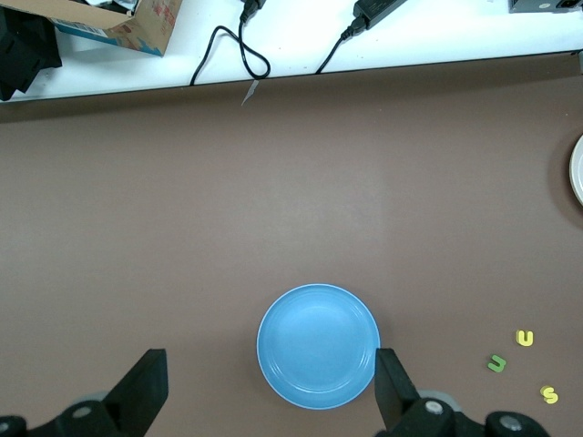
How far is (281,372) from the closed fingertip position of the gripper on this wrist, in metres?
0.453

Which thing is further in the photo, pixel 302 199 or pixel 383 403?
pixel 302 199

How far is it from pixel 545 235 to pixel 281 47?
0.571m

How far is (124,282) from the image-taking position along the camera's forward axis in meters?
0.606

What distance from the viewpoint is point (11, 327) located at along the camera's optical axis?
23.71 inches

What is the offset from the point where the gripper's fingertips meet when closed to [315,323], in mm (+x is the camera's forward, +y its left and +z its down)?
(422, -46, 106)

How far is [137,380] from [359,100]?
1.980ft

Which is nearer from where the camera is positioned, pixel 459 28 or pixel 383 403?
pixel 383 403

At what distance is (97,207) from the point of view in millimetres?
621

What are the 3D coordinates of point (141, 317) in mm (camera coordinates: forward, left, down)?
(599, 261, 161)

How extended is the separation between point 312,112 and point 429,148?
21.6 centimetres

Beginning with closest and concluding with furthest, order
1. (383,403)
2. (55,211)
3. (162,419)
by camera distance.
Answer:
(383,403) < (162,419) < (55,211)

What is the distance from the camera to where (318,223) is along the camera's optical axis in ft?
2.001

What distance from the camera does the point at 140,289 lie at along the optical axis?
60.4cm

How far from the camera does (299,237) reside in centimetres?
60.8

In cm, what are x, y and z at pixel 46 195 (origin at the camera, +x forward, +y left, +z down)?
(62.6, 44.3, -4.9)

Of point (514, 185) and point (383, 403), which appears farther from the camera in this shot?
point (514, 185)

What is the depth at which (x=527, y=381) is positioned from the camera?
0.573 metres

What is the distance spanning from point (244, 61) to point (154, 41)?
6.22 inches

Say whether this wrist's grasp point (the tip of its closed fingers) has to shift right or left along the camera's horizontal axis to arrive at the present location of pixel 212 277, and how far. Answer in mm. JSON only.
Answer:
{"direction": "left", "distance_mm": 129}

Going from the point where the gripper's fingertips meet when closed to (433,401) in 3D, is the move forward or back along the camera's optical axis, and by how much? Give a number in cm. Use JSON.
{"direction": "back", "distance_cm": 5.8}

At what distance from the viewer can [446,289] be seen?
0.592 meters

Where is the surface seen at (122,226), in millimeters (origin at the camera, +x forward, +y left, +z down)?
(616, 301, 6)

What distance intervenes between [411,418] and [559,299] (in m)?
0.641

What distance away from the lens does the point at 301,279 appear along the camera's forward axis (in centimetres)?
60.0

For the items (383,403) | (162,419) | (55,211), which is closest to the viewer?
(383,403)

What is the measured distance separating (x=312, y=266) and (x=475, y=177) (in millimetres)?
323
